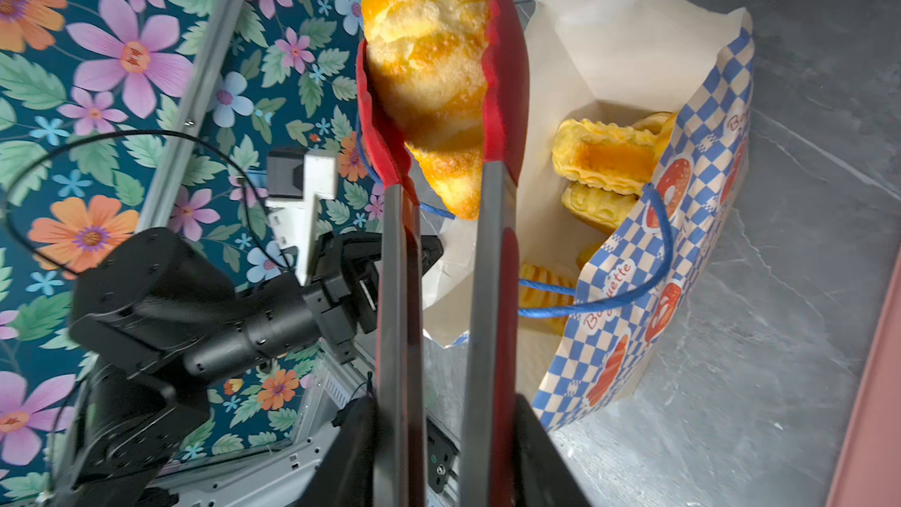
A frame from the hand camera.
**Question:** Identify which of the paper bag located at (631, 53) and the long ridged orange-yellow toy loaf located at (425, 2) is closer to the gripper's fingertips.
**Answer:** the long ridged orange-yellow toy loaf

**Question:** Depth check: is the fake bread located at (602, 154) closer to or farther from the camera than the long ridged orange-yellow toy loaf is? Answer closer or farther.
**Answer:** farther

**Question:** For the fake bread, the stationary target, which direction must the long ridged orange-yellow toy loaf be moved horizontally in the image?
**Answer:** right

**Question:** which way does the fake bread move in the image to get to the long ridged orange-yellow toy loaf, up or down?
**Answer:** up

